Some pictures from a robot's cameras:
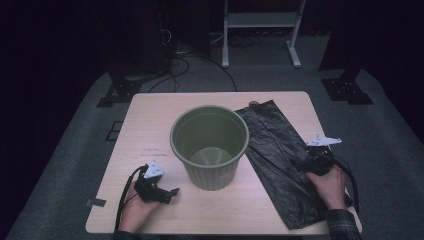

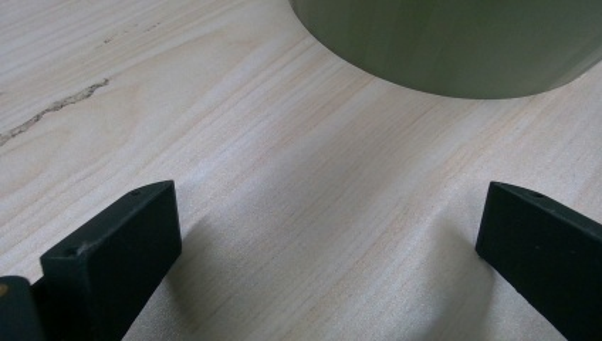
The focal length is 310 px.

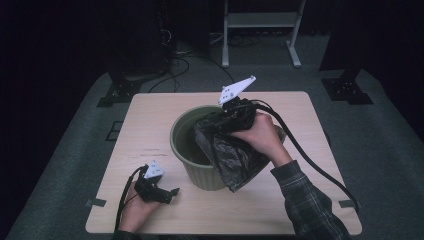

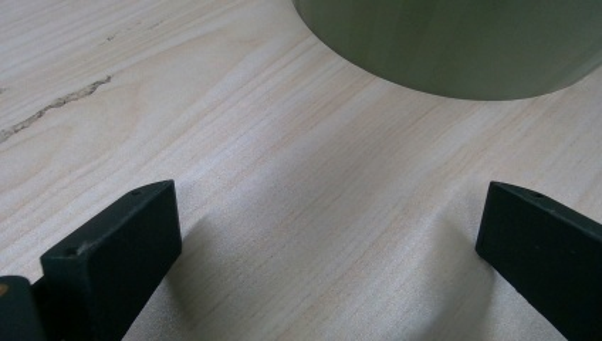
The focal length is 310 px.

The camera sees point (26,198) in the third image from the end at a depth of 0.104 metres.
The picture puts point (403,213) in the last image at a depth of 0.102 metres.
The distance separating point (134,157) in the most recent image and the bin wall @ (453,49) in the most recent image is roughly 0.118 metres.
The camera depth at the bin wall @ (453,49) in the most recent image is 0.103 metres.
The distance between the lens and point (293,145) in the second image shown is 0.113 metres.
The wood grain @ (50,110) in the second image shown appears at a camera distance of 0.120 metres.
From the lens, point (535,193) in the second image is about 0.075 metres away.
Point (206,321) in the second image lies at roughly 0.087 metres from the camera.
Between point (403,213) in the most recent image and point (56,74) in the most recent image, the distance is 0.150 metres.
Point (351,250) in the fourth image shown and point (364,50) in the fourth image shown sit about 0.077 metres from each other.
